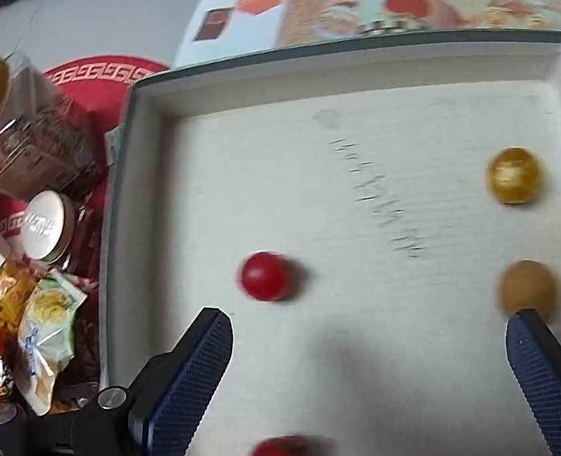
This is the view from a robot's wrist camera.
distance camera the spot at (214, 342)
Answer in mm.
108mm
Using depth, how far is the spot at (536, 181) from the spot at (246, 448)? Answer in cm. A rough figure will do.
16cm
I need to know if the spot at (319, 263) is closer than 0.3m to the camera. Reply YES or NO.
YES
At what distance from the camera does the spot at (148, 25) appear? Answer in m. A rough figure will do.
1.04m
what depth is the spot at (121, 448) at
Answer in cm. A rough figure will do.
7cm
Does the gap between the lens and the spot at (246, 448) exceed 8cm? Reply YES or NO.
YES
